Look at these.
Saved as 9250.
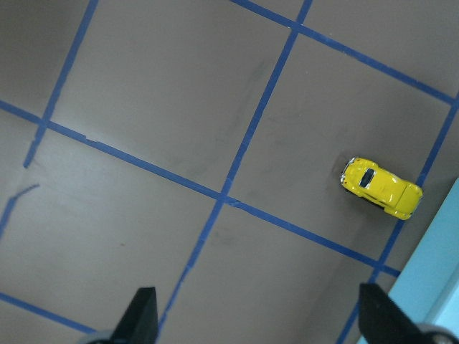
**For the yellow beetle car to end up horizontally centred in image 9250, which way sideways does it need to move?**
left

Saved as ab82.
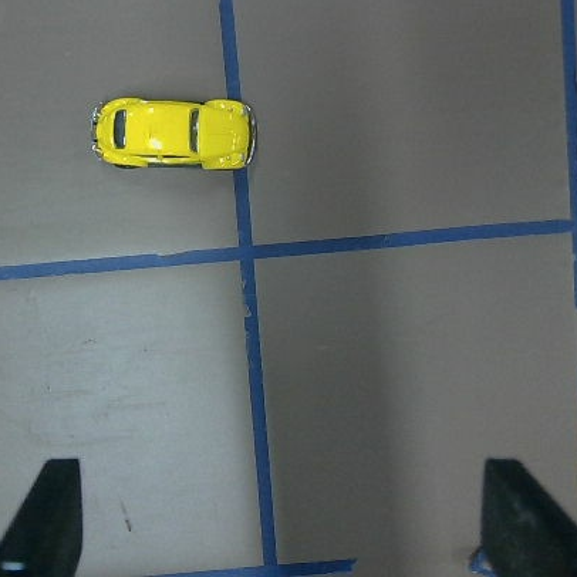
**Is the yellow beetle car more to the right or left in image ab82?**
left

